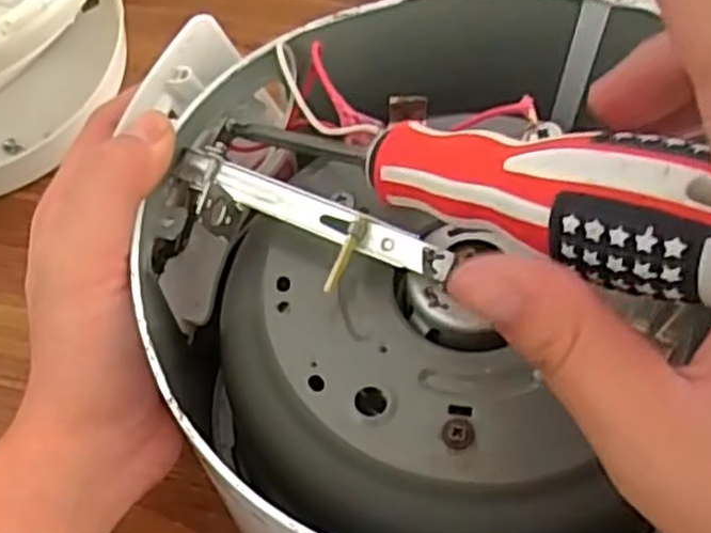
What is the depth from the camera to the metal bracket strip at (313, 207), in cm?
26.6
